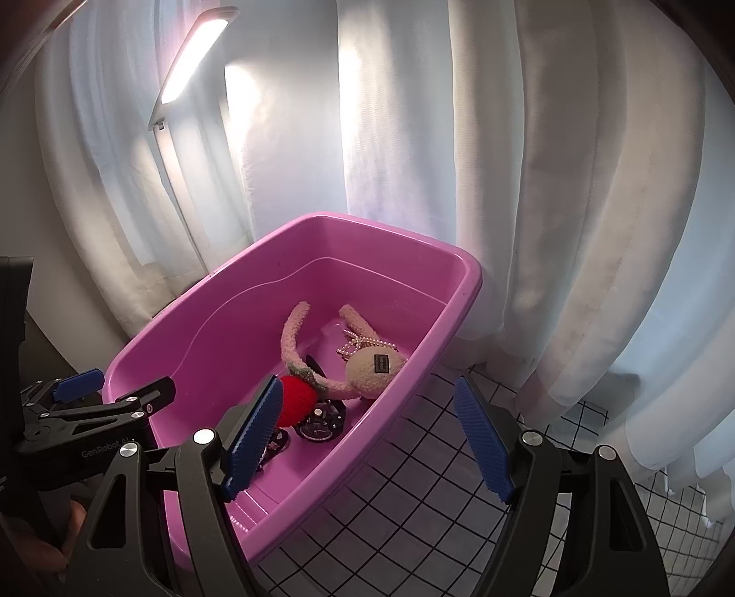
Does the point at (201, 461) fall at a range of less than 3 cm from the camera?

no

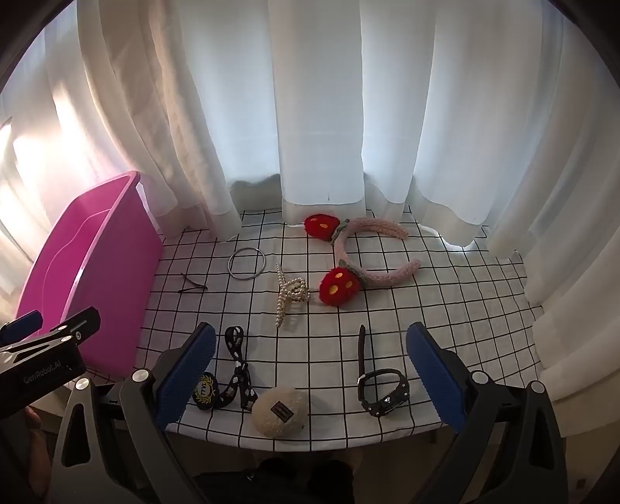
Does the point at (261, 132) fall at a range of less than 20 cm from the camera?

no

